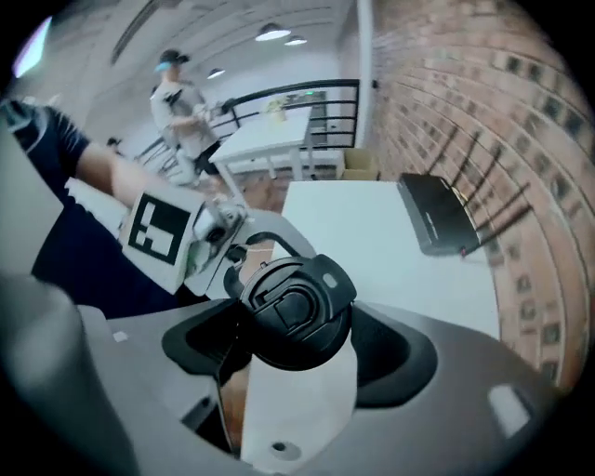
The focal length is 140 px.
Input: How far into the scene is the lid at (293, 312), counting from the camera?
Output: 8.5cm
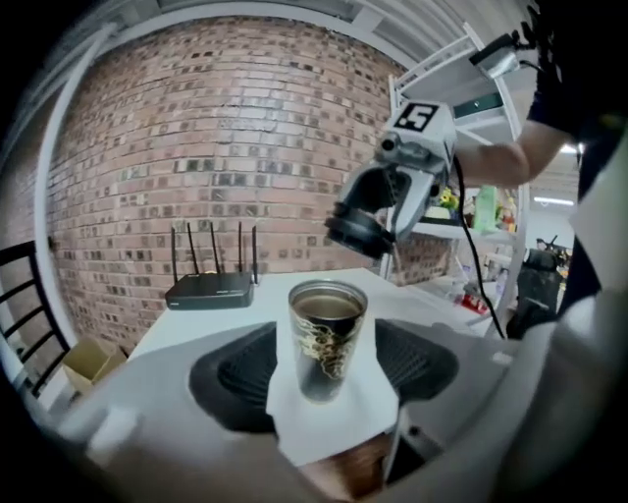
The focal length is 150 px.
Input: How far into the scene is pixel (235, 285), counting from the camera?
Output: 39.6cm
